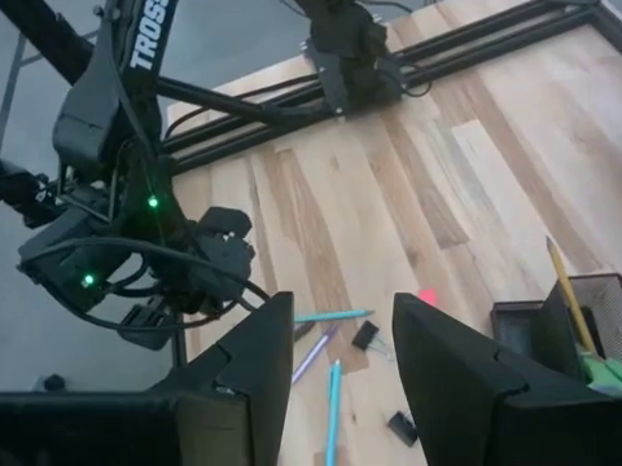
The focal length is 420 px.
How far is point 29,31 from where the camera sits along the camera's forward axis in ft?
1.550

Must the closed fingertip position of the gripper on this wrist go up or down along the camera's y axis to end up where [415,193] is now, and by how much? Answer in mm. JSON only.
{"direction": "up", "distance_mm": 75}

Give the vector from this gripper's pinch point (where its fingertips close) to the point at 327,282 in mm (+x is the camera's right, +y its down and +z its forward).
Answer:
(13, 48, 455)

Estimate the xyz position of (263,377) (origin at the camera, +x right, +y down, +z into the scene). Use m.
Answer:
(-0.007, 0.023, 0.065)

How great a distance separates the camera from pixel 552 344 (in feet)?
1.445

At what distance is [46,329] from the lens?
1709 millimetres

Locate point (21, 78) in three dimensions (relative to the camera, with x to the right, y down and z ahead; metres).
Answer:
(-1.957, -1.046, 2.778)

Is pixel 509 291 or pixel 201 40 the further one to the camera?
pixel 201 40

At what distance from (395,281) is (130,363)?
1.336 meters

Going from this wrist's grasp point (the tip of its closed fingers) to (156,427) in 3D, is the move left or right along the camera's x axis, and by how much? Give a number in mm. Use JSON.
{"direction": "left", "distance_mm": 22}

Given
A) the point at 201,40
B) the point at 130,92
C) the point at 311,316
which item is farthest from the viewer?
the point at 201,40

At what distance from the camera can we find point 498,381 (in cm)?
6.2

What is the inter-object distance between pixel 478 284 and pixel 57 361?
66.68 inches

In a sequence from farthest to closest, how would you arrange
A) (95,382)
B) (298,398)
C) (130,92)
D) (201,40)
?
1. (201,40)
2. (95,382)
3. (298,398)
4. (130,92)

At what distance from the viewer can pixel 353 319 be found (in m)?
0.531

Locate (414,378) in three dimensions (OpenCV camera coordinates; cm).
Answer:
(2.2, 3.1, 9.0)

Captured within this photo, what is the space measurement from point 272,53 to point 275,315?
2377 mm

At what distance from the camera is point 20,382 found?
5.309ft

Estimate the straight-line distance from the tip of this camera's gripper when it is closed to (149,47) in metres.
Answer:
0.298

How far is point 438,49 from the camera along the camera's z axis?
0.702 meters

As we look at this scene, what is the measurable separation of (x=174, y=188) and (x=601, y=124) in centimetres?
65.4

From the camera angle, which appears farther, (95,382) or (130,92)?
(95,382)

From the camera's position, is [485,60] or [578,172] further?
[485,60]

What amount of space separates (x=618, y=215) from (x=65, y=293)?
0.603 m

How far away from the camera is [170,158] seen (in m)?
0.709

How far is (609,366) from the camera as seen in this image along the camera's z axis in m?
0.354
